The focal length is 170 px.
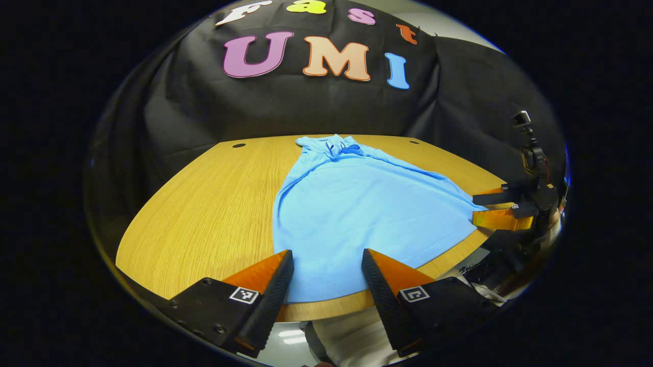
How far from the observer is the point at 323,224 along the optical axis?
0.20 m

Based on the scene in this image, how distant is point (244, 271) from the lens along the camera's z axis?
0.309 ft

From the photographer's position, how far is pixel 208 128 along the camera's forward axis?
1.805 ft

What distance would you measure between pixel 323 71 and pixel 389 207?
714 millimetres

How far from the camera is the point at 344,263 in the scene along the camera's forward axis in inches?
5.92

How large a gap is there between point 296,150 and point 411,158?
0.37 meters

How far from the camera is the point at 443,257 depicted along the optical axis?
0.473 ft

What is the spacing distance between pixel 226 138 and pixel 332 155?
0.55m

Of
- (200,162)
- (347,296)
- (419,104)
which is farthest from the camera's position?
(419,104)

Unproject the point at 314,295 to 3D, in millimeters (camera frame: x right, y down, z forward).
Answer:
(-10, 110, 115)

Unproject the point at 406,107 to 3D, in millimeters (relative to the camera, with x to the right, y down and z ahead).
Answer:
(475, -532, 767)

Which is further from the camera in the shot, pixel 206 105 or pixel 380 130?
pixel 380 130

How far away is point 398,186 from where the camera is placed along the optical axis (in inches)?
11.45

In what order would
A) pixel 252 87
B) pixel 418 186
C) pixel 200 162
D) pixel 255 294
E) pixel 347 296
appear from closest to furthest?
pixel 255 294 → pixel 347 296 → pixel 418 186 → pixel 200 162 → pixel 252 87

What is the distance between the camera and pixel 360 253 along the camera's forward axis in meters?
0.16

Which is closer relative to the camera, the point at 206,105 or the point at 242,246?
the point at 242,246

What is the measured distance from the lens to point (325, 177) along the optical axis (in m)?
0.31

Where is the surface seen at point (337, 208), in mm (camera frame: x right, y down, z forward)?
(18, 35, 231)

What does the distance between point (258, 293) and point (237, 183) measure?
27.4cm

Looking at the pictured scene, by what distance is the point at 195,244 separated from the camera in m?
0.15

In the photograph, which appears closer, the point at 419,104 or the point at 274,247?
the point at 274,247

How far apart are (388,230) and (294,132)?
0.66m

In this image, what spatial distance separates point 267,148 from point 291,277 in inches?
18.93
